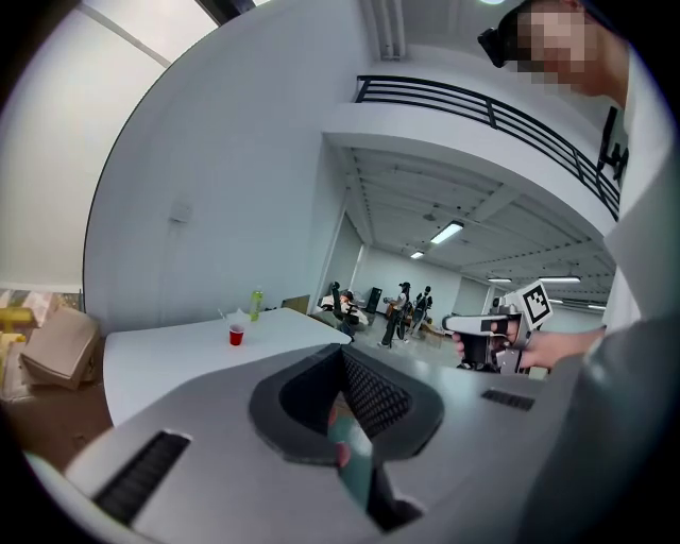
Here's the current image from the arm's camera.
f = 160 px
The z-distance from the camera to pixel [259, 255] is 1.08 meters.
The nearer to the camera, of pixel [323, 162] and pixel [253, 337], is pixel [253, 337].
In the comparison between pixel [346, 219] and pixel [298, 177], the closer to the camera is pixel [298, 177].
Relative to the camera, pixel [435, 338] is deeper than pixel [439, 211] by 2.28 meters.
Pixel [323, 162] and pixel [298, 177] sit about 0.46 meters from each other.
